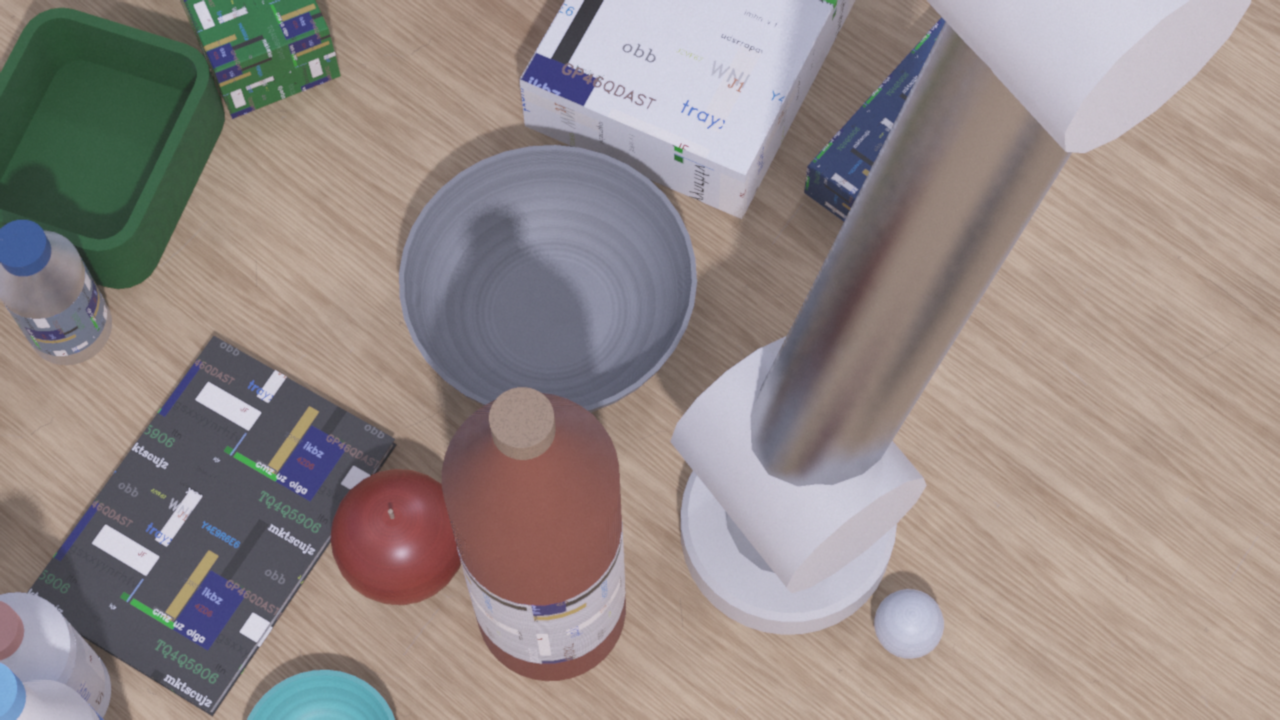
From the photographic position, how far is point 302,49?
141.3cm

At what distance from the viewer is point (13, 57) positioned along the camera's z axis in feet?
4.61

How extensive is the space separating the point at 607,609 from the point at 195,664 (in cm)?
25.2

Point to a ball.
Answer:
(909, 623)

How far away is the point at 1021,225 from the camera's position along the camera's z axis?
99.5cm

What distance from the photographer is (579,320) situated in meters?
1.39

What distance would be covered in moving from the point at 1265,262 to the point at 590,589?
0.51m

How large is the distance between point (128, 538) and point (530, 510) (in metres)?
0.36

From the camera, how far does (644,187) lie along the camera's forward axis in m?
1.37

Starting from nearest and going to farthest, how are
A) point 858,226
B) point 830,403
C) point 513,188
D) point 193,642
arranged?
point 858,226, point 830,403, point 193,642, point 513,188

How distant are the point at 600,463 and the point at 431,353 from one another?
0.28 metres

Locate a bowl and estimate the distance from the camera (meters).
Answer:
[548, 277], 1.400 meters

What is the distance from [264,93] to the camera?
1439mm

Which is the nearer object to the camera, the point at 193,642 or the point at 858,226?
the point at 858,226

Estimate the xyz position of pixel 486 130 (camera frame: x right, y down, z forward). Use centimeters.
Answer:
(-9.9, -14.8, 144.5)

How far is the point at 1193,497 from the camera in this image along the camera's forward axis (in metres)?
1.35

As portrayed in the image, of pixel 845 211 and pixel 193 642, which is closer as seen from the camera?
pixel 193 642

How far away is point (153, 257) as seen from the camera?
1399 millimetres

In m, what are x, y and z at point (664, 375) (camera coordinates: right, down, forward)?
(0.015, 0.010, 1.379)
